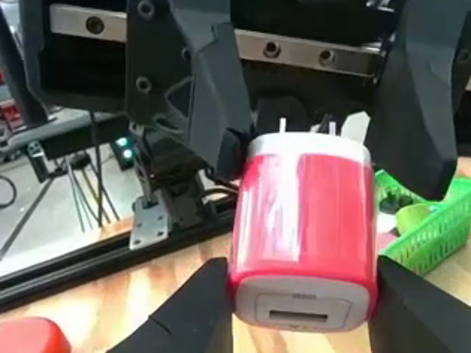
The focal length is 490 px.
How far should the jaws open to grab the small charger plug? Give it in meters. 0.028m
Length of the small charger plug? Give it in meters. 0.040m
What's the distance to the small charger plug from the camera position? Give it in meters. 0.089m
